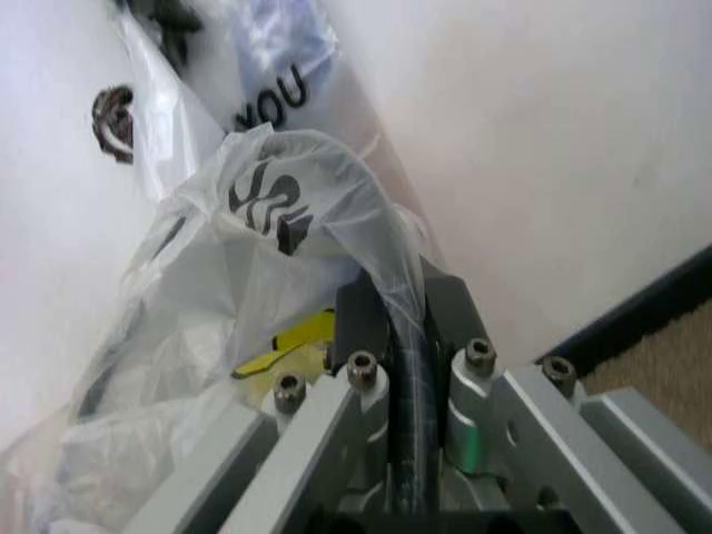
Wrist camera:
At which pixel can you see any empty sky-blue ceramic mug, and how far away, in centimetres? No empty sky-blue ceramic mug in view, so I can't say.
Give the pixel coordinates of any garbage bag. <277, 234>
